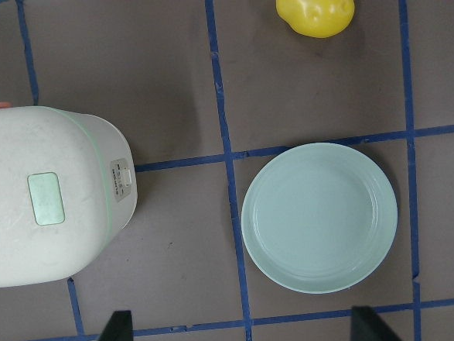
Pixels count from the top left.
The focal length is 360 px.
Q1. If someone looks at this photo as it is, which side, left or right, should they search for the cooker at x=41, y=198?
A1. left

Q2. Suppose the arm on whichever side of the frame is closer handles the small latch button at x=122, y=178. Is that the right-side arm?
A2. no

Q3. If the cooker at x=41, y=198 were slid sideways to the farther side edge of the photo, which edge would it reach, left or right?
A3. right

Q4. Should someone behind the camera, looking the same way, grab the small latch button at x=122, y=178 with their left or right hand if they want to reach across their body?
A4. right

